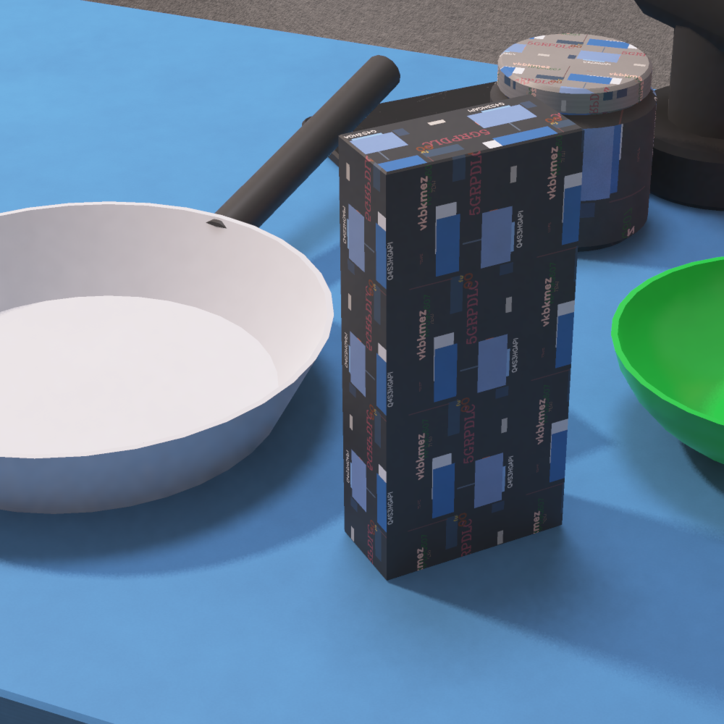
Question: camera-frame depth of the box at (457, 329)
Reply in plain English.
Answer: Roughly 0.73 m from the viewpoint.

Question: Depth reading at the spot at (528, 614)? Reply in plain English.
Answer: That's 0.76 m.

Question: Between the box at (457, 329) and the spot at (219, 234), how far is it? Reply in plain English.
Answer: About 0.26 m, straight-line.

